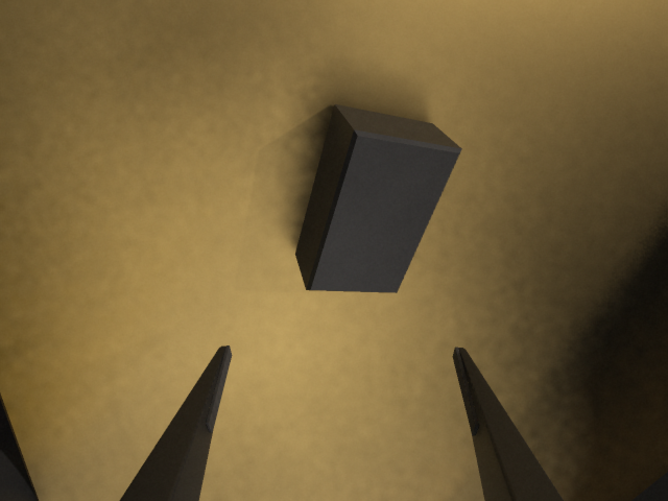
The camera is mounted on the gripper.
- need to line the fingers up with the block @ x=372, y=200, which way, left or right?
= right
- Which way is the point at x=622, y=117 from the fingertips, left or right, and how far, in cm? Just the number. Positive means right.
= +13.8
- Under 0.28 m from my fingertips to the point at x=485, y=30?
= Yes.
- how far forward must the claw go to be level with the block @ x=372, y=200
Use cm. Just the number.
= 5.6
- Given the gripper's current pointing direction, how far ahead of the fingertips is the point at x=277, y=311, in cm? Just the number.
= 7.3
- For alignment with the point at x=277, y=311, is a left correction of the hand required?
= Yes.
